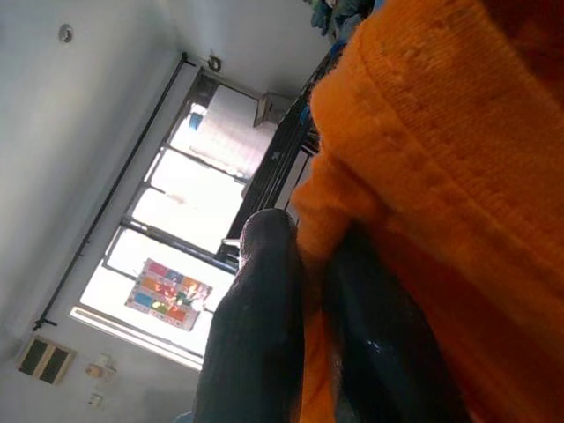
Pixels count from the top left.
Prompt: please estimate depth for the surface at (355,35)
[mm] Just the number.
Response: 63

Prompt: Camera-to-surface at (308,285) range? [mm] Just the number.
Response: 78

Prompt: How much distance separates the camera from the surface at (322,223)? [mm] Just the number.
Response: 70

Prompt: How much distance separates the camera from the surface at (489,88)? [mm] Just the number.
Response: 56

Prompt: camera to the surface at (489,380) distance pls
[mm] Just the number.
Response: 74

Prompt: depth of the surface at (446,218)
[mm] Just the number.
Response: 59

